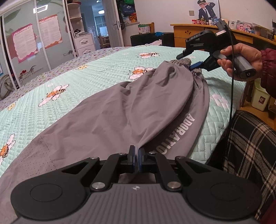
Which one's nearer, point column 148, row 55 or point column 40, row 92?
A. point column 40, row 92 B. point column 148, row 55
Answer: A
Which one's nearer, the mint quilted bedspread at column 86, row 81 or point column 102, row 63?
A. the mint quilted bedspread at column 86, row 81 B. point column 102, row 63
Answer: A
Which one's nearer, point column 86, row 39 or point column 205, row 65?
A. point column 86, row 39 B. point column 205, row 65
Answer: B
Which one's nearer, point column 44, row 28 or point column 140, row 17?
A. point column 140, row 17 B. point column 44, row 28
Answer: B
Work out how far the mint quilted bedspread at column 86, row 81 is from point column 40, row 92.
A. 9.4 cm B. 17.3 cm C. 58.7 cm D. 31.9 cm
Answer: D
